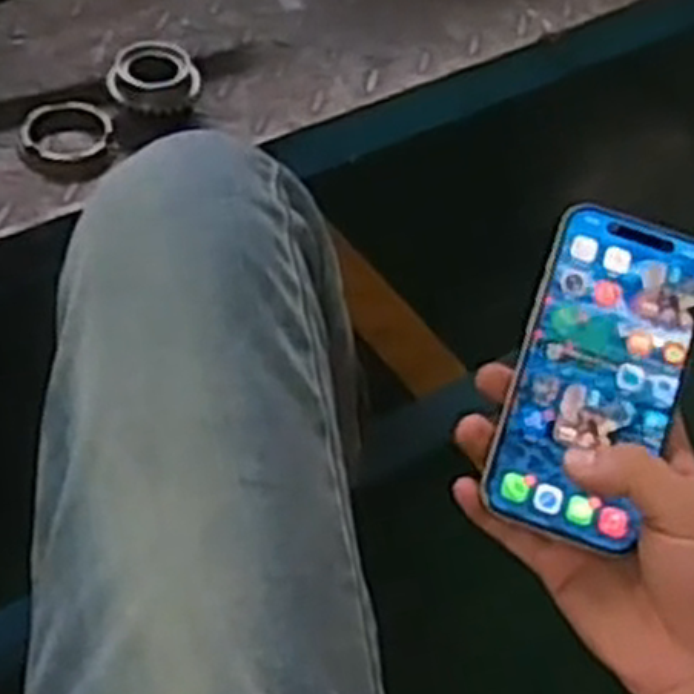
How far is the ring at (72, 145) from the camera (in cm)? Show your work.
Opposite edges: (18, 140), (115, 140)
Real span ≈ 5.4 cm
Apparent span = 115 − 18 = 97 px
Focal length ≈ 1160 px
Distance = focal length × real span ÷ apparent span = 1160 × 5.4 ÷ 97 = 64.6 cm
